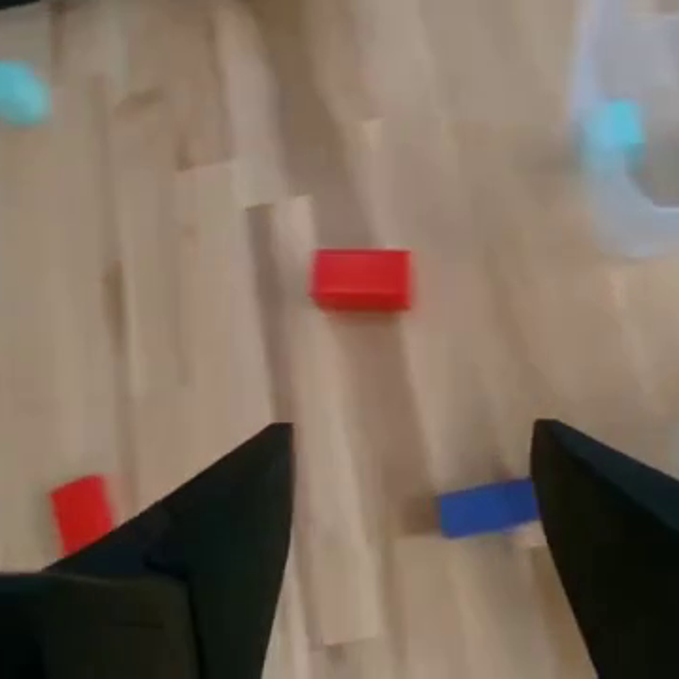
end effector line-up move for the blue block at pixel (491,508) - Right 0.061 m; down 0.150 m
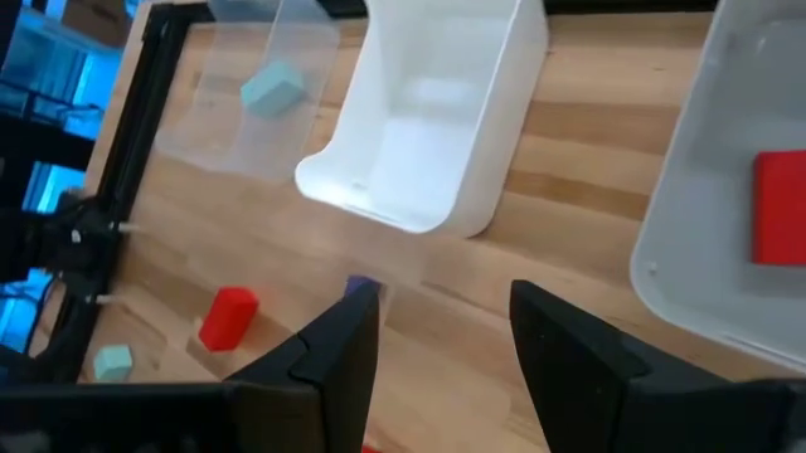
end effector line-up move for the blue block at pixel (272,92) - Left 0.152 m; up 0.039 m
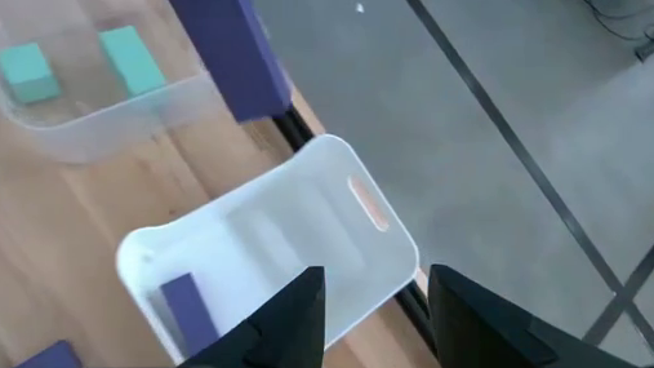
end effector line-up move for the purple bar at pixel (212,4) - Left 0.060 m; up 0.074 m
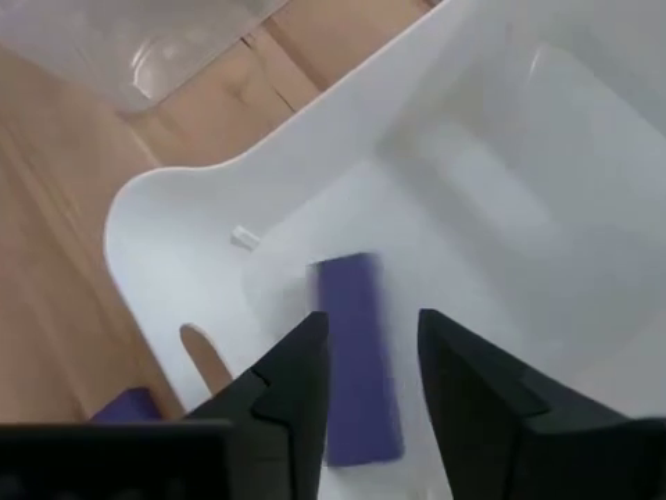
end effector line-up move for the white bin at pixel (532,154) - Right 0.071 m; up 0.028 m
